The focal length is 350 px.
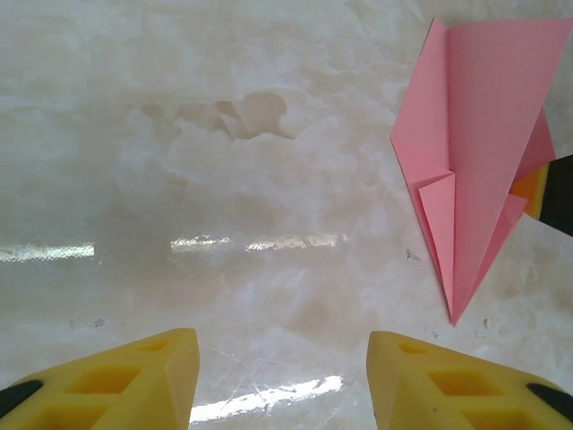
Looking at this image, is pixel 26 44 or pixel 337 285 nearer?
pixel 26 44

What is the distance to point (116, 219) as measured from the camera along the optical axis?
0.163 m

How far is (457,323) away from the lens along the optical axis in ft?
0.766

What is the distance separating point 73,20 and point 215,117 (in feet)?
0.251

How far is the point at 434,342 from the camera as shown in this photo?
0.738 feet

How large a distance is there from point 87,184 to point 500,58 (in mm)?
248

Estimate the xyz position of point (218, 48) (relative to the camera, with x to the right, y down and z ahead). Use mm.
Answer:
(-33, -90, 186)

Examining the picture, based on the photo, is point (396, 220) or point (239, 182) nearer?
point (239, 182)

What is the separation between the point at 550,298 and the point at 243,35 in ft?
0.956

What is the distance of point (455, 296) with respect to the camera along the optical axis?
0.232 meters

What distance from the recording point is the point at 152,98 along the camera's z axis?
172 millimetres

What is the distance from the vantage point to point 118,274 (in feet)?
0.531

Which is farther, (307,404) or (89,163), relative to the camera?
(307,404)

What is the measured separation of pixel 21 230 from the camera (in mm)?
149

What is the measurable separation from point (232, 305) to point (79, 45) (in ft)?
0.472

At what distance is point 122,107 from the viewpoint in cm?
16.7

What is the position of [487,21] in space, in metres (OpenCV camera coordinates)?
(0.133, -0.126, 0.224)

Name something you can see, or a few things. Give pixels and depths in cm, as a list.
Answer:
- plane (474, 153): 22.8 cm
